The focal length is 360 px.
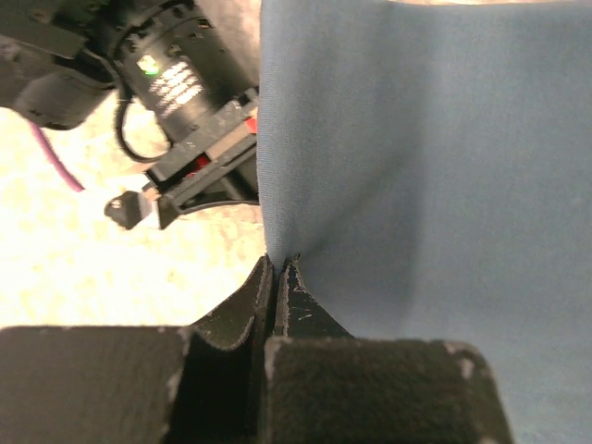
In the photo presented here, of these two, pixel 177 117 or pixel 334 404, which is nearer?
pixel 334 404

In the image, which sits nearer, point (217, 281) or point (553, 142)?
point (553, 142)

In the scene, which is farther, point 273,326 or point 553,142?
point 553,142

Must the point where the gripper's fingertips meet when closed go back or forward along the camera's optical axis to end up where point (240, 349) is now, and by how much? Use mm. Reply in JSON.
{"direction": "back", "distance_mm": 101}

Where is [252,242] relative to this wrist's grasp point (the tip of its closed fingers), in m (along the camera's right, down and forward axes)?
(-0.025, -0.004, 0.121)

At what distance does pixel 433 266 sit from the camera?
0.676ft

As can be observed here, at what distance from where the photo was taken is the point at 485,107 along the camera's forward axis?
190 millimetres

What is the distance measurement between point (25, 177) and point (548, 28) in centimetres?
47.5

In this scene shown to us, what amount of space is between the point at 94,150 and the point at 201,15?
0.677 ft

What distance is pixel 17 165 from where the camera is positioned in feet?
1.305

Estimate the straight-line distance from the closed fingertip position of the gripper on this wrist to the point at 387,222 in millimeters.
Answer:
86

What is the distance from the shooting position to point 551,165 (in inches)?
7.26

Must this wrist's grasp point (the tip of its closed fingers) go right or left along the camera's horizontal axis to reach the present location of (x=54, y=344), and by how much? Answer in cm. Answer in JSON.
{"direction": "left", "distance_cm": 1.6}

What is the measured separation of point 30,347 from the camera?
0.033 m

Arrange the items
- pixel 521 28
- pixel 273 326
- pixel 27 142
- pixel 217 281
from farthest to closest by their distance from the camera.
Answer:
pixel 27 142
pixel 217 281
pixel 521 28
pixel 273 326

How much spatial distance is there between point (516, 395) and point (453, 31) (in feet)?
0.658

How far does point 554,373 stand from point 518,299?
1.70 inches

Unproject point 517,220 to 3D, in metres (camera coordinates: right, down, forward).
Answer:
(0.119, -0.002, 0.192)

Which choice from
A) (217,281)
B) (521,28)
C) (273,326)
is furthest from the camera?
(217,281)

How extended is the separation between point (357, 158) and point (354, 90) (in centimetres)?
3.6

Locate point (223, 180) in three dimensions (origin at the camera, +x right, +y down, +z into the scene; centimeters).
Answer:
(-4.2, -2.5, 21.2)

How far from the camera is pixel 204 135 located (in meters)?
0.184

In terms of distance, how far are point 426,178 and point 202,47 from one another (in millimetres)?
139

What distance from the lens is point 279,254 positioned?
0.151 meters

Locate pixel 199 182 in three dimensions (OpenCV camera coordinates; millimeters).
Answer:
(-55, -24, 209)

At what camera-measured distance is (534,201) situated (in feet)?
0.618

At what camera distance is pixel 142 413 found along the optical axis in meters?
0.030
